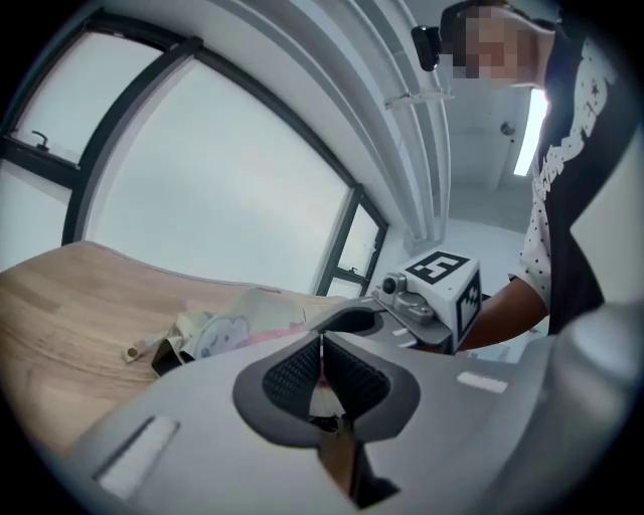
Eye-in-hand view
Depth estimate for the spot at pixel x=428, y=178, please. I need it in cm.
That's 110.7 cm.
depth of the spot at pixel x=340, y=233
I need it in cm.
132.3 cm or so.
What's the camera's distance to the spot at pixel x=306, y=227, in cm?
Approximately 113.6 cm.
